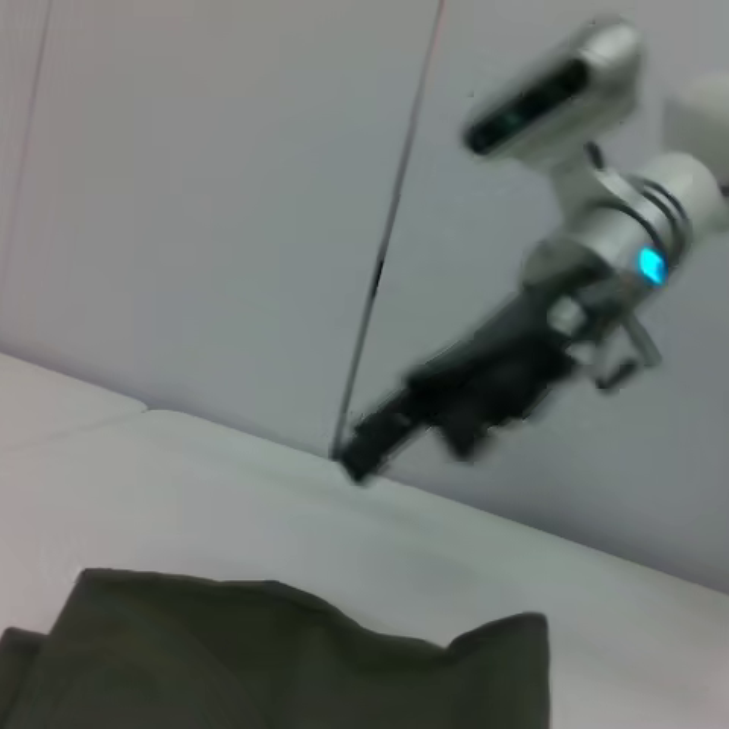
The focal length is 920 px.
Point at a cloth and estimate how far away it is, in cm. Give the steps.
Pixel: (142, 652)
Edge pixels: (40, 649), (547, 649)
Span in the image = 547 - 40 = 507 px
True span ~ 25.4 cm
Distance = focal length * true span / span in the image = 920 * 25.4 / 507 = 46.1 cm
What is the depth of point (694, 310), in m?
0.716
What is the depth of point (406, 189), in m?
0.749
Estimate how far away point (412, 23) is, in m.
0.725
